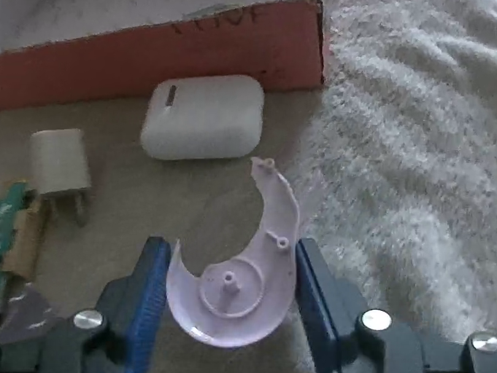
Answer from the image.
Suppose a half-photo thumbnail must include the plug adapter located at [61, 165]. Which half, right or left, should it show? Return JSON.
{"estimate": "left"}
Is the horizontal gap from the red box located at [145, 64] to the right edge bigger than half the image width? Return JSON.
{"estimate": "yes"}
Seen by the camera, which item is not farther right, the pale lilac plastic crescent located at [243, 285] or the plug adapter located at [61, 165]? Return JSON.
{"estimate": "the plug adapter"}
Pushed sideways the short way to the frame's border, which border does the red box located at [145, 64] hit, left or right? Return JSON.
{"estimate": "left"}
